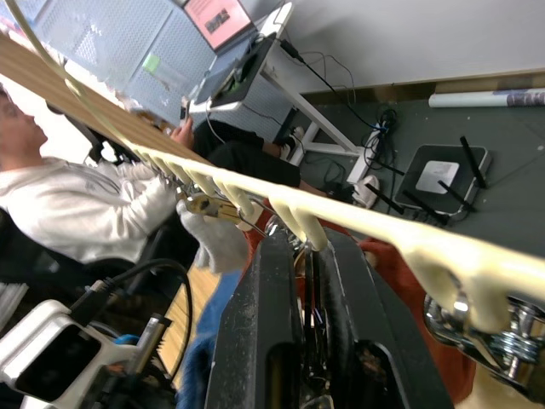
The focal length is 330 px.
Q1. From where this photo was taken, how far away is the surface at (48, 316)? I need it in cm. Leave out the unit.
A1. 21.3

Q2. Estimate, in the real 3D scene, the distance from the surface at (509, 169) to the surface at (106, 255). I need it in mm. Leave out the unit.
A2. 1200

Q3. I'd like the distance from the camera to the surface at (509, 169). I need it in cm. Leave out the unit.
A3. 99.8

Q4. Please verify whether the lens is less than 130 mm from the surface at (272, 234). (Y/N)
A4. Y.

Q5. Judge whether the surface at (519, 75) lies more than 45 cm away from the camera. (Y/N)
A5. Y.

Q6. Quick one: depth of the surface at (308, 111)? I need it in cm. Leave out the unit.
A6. 127.6

